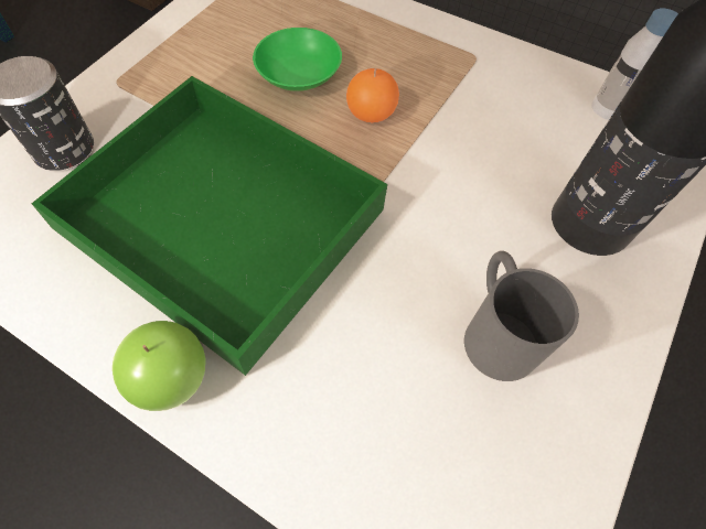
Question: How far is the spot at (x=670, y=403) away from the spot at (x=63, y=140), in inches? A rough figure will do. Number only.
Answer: 51

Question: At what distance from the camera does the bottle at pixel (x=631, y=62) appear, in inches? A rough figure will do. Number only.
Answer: 24

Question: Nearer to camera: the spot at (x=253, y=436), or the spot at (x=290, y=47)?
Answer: spot at (x=253, y=436)

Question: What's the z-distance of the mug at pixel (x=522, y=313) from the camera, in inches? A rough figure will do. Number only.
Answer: 20

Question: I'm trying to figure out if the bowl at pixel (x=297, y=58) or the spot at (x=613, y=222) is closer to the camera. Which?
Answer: spot at (x=613, y=222)

